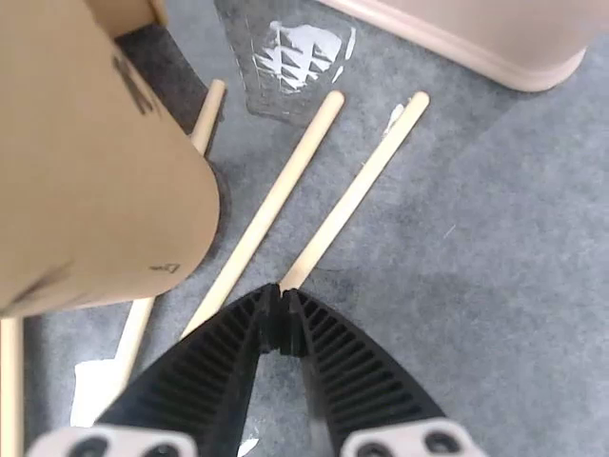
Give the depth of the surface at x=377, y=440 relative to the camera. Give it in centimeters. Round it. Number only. 7
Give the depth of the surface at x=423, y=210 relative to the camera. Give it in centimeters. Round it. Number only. 14
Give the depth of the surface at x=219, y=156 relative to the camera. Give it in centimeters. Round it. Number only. 14
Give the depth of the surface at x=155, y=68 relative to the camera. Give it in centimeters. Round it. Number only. 14
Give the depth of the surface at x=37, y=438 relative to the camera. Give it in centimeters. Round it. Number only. 13
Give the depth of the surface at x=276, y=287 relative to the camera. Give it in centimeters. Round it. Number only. 13
